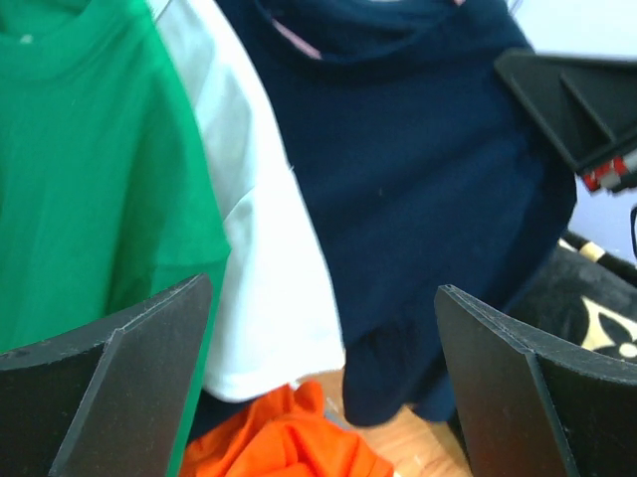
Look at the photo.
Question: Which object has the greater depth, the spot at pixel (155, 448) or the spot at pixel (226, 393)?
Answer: spot at pixel (226, 393)

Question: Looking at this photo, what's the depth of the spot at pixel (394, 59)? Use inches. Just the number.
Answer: 9.5

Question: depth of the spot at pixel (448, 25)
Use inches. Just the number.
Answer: 9.0

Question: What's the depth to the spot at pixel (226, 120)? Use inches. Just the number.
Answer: 8.7

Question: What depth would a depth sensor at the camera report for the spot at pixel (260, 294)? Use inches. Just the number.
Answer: 8.9

